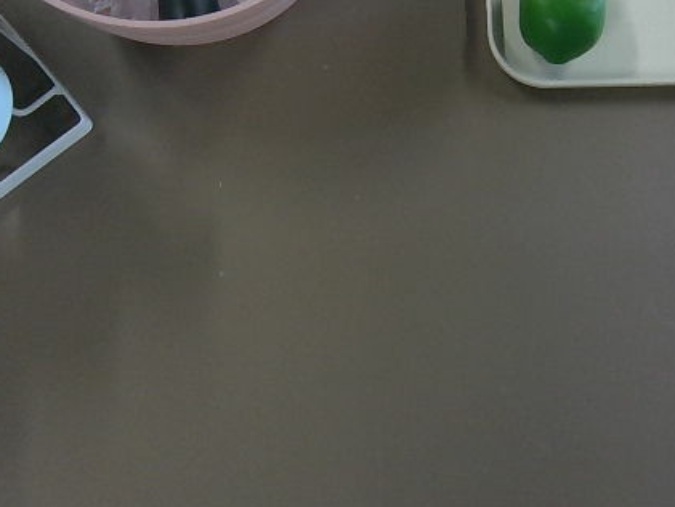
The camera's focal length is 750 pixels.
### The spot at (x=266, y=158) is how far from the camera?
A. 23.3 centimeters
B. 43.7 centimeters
B

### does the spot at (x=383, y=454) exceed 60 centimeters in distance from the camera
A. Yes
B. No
B

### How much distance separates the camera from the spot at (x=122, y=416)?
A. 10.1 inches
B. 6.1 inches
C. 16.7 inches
C

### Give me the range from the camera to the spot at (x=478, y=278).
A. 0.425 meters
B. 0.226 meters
A

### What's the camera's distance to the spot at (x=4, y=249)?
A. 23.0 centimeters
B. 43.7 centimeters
B

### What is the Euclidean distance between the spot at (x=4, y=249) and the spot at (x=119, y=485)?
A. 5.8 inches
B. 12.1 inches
A

